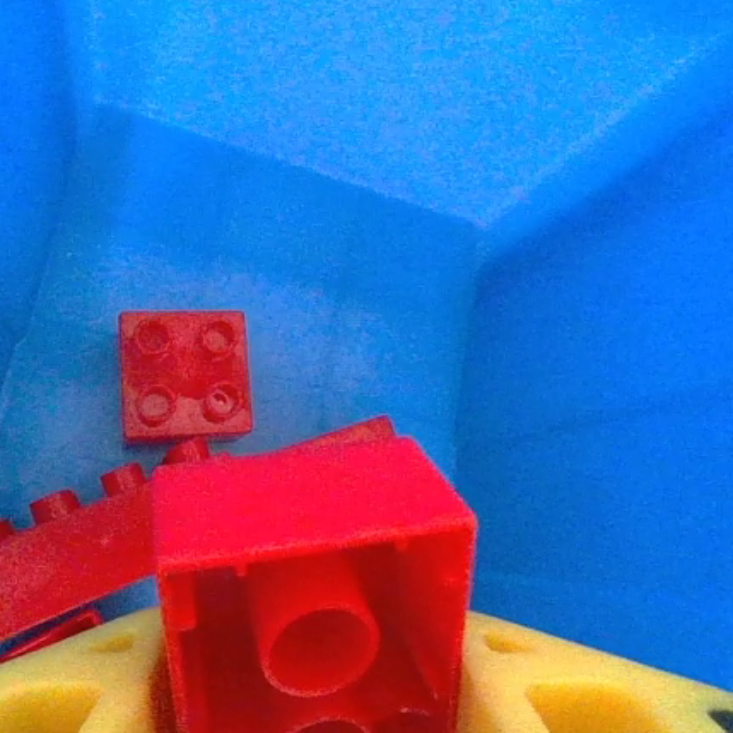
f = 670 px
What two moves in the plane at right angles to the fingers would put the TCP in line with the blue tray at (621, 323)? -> 70 millimeters right, 21 millimeters up
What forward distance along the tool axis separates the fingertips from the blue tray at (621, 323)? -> 72 millimeters
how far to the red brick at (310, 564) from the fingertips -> 29 millimeters
